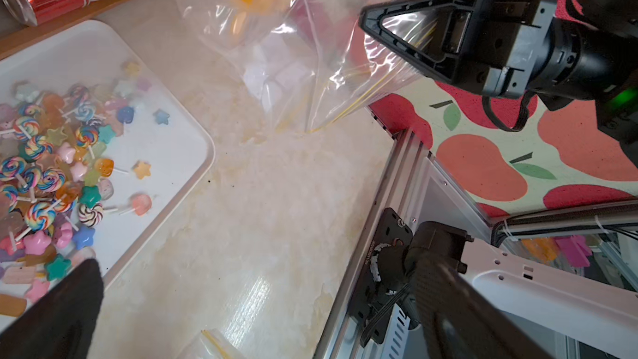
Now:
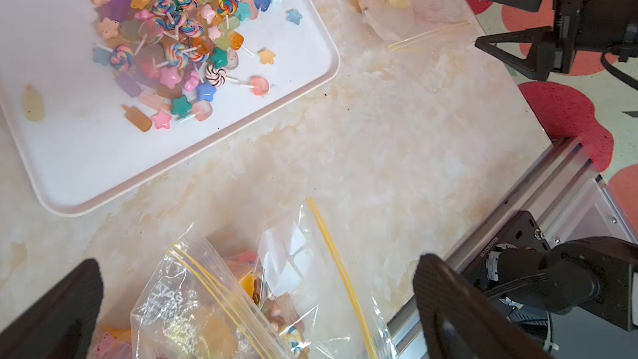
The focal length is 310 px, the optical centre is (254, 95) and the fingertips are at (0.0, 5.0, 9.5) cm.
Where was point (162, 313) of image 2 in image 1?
out of view
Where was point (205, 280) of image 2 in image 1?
out of view
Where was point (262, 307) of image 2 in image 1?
out of view
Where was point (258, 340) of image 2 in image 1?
out of view
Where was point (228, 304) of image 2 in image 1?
out of view
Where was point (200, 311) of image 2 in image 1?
out of view
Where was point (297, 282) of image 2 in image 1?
out of view
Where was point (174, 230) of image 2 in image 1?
out of view
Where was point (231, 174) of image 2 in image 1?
[132, 309]
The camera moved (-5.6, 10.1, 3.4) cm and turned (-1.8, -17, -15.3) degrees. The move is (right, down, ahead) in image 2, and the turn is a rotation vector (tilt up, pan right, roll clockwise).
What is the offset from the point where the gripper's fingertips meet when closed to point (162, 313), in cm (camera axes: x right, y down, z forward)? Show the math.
Same point in image 1: out of view, so can't triangulate
Estimated depth ≈ 22.7 cm
Right of the camera ≈ -6.7 cm
Down from the camera ≈ 14.9 cm
Offset = (right, down, depth) − fingertips = (-6.7, 14.9, 22.7) − (0.0, 5.0, 9.5) = (-6.7, 9.9, 13.2) cm
Is that point where the fingertips would close? no
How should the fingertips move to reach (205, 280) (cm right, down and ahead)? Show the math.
Same point in image 1: out of view, so can't triangulate
Estimated depth ≈ 22.7 cm
Right of the camera ≈ -3.6 cm
Down from the camera ≈ 12.6 cm
Offset = (right, down, depth) − fingertips = (-3.6, 12.6, 22.7) − (0.0, 5.0, 9.5) = (-3.6, 7.6, 13.2) cm
Is that point where the fingertips would close? no
